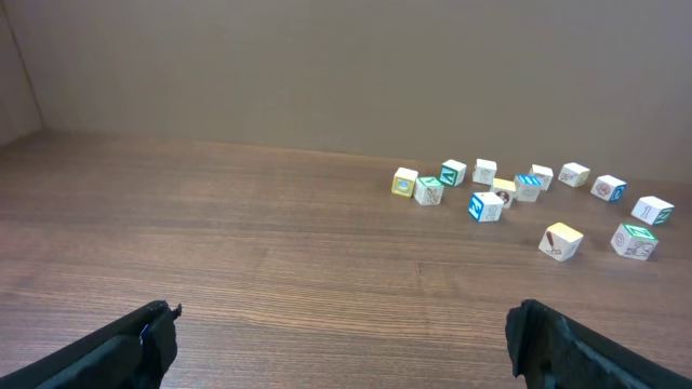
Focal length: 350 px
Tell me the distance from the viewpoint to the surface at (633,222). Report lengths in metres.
About 0.509 m.

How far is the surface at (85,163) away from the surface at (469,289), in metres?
Close to 0.568 m.

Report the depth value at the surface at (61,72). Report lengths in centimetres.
It's about 58.9 cm away.

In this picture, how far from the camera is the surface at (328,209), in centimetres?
Estimated at 47.1 cm.

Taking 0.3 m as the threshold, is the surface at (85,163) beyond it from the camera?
Yep.

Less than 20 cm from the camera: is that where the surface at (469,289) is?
Nope.

